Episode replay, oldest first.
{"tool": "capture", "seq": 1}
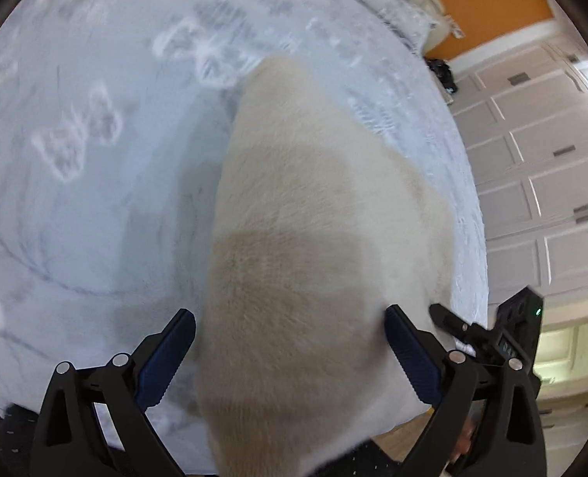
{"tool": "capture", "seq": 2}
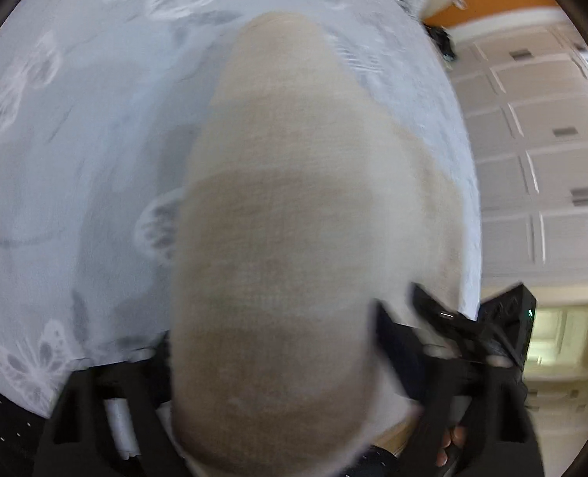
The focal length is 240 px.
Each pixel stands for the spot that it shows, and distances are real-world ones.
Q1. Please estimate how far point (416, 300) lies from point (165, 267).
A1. That's roughly 165mm.

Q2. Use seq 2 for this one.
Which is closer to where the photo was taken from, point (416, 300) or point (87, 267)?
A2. Point (87, 267) is the nearer one.

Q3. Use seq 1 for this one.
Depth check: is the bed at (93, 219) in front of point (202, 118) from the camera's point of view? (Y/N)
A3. Y

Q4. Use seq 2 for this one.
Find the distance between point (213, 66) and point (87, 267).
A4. About 137mm, straight-line.

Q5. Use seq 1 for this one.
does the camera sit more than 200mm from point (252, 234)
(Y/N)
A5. N

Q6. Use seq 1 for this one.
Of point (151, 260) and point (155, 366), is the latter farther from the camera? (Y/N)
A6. N

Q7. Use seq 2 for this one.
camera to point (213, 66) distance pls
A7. 118mm.

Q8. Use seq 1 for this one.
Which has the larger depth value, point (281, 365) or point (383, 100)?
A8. Point (383, 100) is more distant.

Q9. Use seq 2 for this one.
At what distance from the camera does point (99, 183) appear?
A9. Roughly 82mm from the viewpoint.

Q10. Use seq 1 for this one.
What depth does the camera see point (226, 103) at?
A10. Looks like 155mm.

